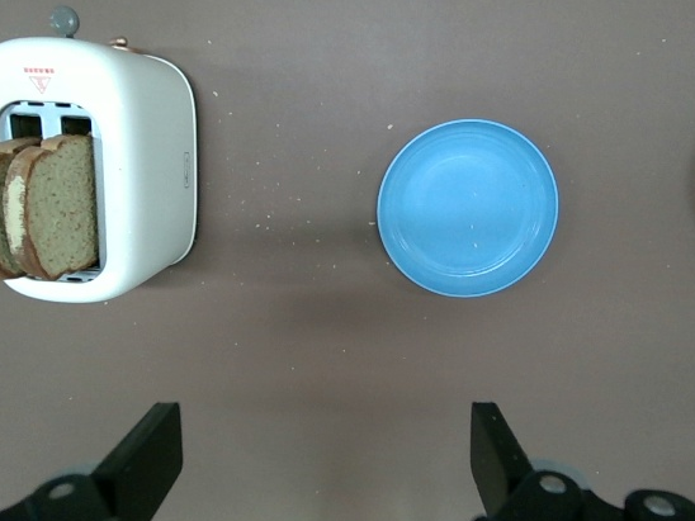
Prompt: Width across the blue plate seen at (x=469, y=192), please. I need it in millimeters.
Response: 198 mm

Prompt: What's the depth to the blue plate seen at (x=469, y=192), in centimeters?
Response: 55.2 cm

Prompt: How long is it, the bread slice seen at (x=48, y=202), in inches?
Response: 4.2 in

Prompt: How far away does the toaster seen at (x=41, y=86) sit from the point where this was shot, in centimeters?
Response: 38.4 cm

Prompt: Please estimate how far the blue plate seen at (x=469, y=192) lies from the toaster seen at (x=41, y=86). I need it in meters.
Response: 0.417 m

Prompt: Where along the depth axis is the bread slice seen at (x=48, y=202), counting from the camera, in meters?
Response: 0.360 m

